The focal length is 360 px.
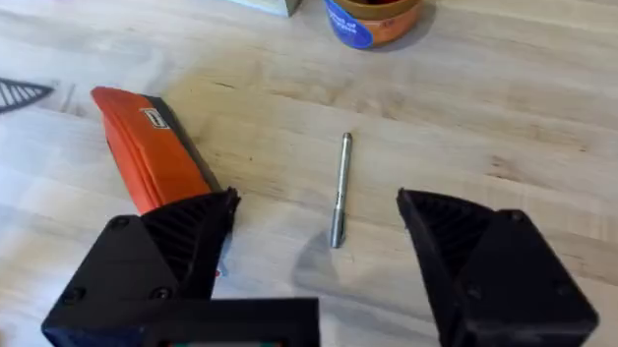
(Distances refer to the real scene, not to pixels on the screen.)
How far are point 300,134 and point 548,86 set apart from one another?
0.32 metres

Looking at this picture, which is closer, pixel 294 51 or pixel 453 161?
pixel 453 161

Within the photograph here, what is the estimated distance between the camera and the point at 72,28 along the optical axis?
1.767ft

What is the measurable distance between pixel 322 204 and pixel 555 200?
0.27 meters

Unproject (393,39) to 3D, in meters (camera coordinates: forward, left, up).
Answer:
(0.471, -0.111, 0.177)

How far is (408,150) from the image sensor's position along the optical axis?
0.44m

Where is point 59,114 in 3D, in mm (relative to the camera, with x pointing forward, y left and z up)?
(502, 345, 82)

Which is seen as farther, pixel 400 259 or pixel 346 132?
pixel 346 132

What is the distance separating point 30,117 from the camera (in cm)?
50.5

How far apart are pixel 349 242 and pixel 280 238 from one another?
0.267ft

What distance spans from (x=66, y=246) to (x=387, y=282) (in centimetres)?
39.3

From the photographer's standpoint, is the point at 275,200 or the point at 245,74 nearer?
the point at 275,200

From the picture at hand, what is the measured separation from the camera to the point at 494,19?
480 millimetres

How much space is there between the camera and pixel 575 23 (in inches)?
18.40

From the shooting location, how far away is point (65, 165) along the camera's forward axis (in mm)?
481

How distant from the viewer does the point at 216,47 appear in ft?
1.66

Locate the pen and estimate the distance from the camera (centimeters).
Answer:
(339, 187), 43.6 centimeters

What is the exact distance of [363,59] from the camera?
1.580 feet
